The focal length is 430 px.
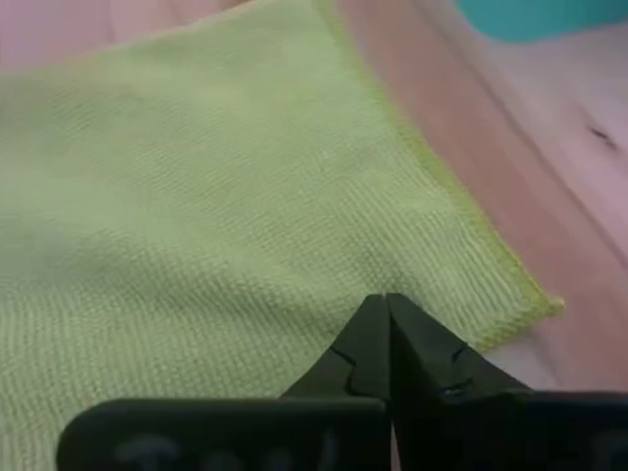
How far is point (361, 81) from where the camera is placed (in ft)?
0.496

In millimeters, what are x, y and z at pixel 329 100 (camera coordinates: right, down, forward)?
(5, -47, 147)

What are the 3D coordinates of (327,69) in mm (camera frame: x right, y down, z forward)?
(5, -60, 154)

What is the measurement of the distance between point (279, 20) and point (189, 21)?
0.036m

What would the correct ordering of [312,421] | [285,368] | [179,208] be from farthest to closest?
[179,208]
[285,368]
[312,421]

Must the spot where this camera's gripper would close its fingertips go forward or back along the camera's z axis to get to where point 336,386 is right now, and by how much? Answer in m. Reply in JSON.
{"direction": "back", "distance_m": 0.048}

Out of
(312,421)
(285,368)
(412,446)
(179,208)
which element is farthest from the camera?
(179,208)

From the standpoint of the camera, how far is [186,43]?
0.163m

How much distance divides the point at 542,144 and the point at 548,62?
0.133 ft

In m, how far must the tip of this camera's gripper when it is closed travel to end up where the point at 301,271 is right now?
0.025

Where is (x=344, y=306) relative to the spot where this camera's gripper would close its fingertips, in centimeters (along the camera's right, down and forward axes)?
(-0.9, 0.0, 0.5)

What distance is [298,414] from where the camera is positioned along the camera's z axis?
34mm

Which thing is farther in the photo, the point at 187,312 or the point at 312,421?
the point at 187,312

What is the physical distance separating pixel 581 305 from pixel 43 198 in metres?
0.159

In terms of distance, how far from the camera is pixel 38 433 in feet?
0.344

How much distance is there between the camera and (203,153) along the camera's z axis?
0.140 m

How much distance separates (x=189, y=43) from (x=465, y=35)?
0.347ft

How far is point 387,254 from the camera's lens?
11.7 cm

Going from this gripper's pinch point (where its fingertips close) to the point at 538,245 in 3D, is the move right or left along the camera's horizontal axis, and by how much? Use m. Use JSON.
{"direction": "right", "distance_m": 0.048}

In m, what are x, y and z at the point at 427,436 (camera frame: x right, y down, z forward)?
(0.018, 0.031, 0.065)

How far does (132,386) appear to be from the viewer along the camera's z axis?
0.109 metres

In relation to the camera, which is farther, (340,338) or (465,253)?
(465,253)

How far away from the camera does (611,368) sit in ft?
0.334

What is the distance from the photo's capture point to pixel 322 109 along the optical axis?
145 millimetres

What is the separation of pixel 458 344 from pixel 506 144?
0.285ft

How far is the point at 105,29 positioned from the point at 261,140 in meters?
0.087

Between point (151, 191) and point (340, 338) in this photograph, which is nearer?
point (340, 338)
